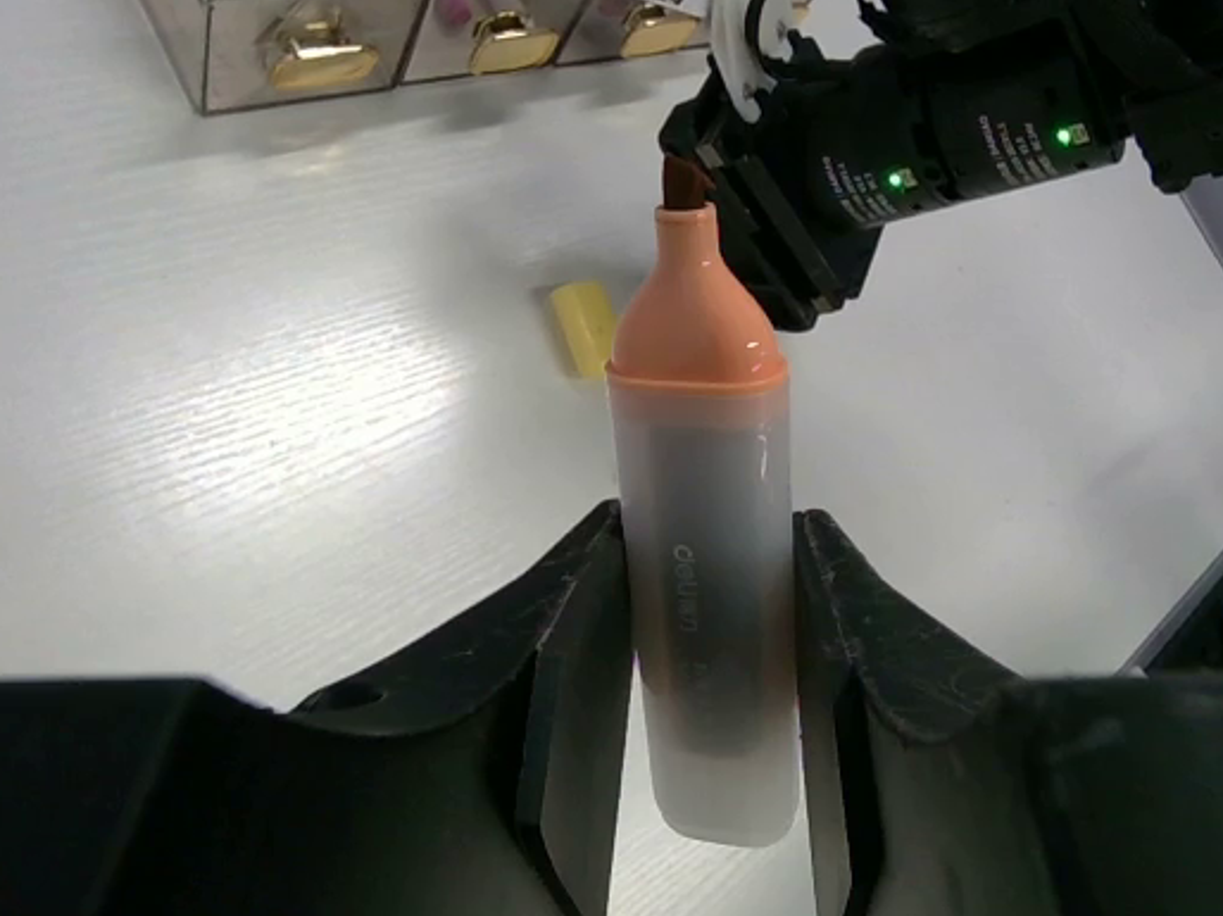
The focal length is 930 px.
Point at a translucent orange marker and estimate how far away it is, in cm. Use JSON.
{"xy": [700, 367], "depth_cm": 11.3}
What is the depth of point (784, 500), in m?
0.124
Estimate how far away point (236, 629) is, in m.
0.299
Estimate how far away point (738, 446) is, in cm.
11.6
